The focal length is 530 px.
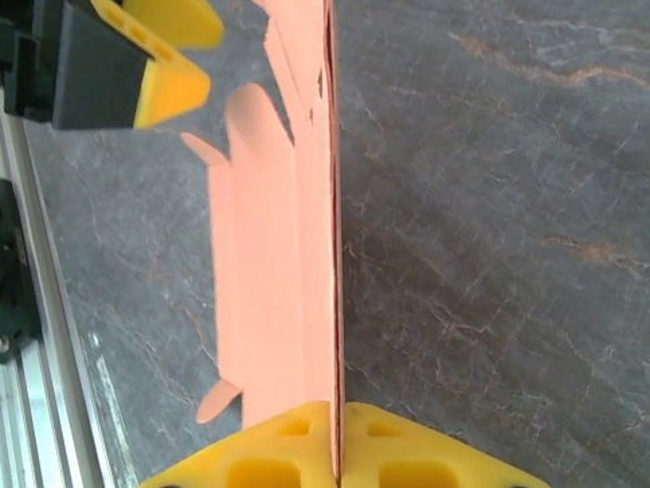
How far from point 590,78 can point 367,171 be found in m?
0.151

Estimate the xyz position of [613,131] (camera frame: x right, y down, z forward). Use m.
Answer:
(0.167, -0.065, 0.295)

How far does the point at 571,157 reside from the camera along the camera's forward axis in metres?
0.302

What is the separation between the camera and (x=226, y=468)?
70mm

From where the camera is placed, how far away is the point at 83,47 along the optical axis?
0.214 metres

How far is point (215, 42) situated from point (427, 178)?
156 millimetres

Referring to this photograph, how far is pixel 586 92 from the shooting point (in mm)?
308

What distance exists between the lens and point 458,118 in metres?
0.343

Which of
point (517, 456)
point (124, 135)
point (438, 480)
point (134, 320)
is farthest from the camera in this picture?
point (124, 135)

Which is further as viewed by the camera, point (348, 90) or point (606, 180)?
point (348, 90)

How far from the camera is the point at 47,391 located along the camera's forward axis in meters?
0.452

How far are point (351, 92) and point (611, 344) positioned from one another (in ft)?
0.802

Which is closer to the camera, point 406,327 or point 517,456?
point 517,456

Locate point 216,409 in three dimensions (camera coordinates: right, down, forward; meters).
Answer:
(-0.072, 0.110, 0.354)

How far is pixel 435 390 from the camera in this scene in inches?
11.90

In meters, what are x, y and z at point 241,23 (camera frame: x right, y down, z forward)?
(-0.075, -0.198, 0.469)

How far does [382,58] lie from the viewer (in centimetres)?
38.6

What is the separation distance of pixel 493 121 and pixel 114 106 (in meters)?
0.225

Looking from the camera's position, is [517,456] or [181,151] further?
[181,151]

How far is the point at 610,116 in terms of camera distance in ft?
0.977

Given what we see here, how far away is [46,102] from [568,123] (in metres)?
0.281

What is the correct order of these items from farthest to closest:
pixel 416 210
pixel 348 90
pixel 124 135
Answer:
pixel 124 135 → pixel 348 90 → pixel 416 210

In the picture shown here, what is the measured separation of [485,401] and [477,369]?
18mm
